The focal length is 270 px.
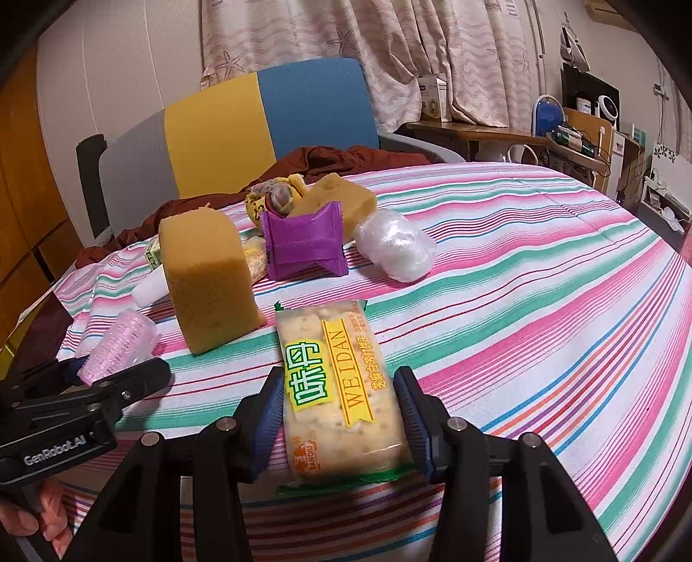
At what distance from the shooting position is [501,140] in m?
0.667

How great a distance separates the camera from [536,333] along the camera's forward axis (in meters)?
0.127

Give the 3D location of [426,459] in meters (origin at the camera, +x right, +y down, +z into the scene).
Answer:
(0.026, 0.046, 0.065)

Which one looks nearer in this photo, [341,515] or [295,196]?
[341,515]

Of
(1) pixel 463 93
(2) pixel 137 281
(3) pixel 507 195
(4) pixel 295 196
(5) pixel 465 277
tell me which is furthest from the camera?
(1) pixel 463 93

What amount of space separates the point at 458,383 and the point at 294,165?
545mm

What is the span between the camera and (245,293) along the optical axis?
135mm

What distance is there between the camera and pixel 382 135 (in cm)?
81.1

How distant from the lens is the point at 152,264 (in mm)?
251

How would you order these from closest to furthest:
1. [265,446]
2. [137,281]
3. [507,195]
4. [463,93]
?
[265,446], [137,281], [507,195], [463,93]

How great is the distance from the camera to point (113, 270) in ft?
0.977

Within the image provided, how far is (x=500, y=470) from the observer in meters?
0.060

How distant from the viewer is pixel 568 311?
0.133 m

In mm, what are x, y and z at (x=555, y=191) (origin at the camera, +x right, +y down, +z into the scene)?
(351, -179, 297)

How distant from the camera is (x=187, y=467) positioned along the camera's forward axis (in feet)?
0.199

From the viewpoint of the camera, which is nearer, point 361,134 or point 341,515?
point 341,515

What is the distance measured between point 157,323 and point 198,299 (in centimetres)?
11.3

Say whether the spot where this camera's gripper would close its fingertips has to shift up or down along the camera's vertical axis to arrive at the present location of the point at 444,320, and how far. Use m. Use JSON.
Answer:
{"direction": "up", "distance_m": 0.025}

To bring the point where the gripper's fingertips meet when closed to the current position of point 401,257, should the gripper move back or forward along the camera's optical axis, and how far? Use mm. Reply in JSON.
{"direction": "forward", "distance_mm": 42}

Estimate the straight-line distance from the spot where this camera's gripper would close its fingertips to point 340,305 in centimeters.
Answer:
3.9

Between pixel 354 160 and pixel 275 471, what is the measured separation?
634 mm

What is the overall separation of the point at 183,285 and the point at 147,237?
17.00 inches

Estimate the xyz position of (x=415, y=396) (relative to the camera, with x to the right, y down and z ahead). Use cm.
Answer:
(2.9, 3.6, 9.3)

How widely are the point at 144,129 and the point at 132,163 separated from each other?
0.143 metres

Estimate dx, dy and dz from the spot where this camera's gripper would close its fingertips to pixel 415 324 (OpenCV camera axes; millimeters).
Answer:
(44, -23, 24)

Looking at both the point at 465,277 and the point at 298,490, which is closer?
the point at 298,490

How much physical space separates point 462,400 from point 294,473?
81 mm
